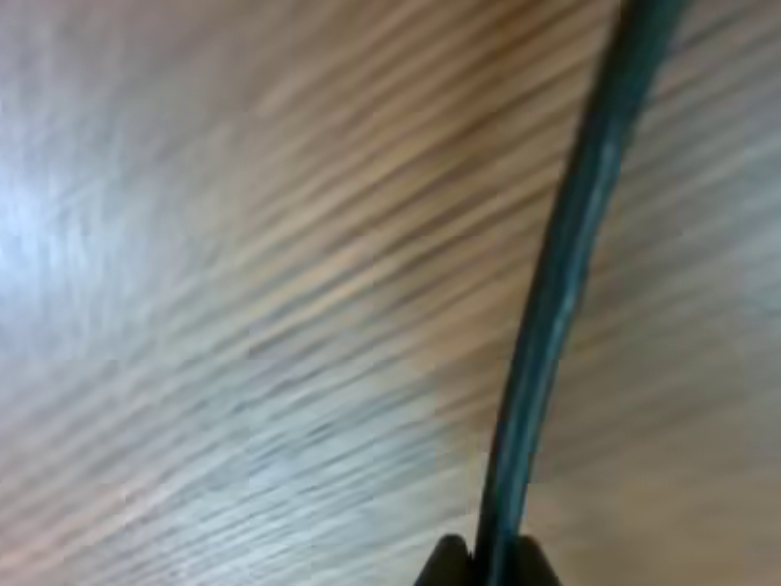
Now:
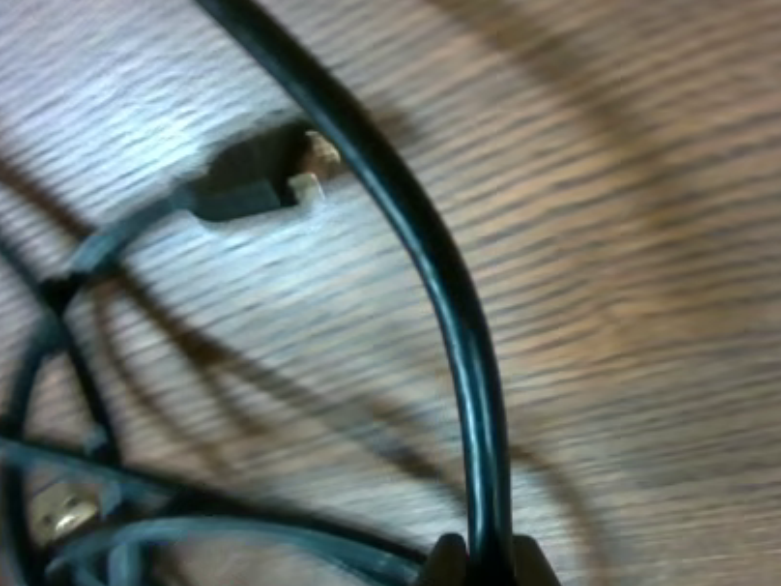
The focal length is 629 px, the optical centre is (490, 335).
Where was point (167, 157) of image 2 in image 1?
out of view
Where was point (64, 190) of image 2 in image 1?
out of view
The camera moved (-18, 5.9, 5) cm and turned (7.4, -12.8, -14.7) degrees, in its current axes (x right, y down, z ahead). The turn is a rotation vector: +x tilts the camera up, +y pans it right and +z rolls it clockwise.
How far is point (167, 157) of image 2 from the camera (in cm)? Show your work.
In image 1: out of view, so can't triangulate
Estimated depth ≈ 11.1 cm
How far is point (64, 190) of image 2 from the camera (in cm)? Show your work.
In image 1: out of view, so can't triangulate
Estimated depth ≈ 12.0 cm
